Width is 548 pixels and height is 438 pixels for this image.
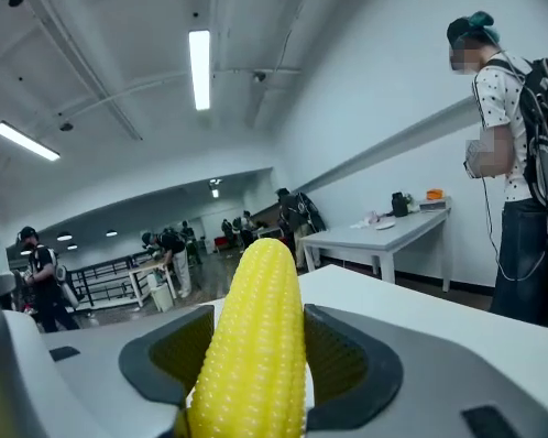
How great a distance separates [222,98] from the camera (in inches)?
97.08

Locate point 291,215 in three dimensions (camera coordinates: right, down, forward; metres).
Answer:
(0.273, -0.062, 2.648)

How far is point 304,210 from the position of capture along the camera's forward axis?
2.579 meters

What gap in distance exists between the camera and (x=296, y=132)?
2709 millimetres

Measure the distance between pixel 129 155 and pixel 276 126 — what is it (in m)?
3.110

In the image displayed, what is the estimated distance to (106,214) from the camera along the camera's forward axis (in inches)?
159.16

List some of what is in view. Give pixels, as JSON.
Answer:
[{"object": "cob", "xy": [252, 382]}]

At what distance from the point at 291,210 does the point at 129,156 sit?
3367 millimetres

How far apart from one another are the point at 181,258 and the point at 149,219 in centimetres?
309.7

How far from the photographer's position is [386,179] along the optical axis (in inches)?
63.58

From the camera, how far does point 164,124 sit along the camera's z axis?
8.479ft

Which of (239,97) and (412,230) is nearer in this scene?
(412,230)

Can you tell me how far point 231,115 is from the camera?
3.005 m

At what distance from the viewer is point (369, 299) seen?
39.1cm

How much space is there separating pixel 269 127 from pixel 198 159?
1729 mm

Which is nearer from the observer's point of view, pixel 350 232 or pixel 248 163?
pixel 350 232

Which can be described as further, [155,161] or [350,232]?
[155,161]

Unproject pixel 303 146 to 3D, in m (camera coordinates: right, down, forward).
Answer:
(0.500, -1.208, 2.676)
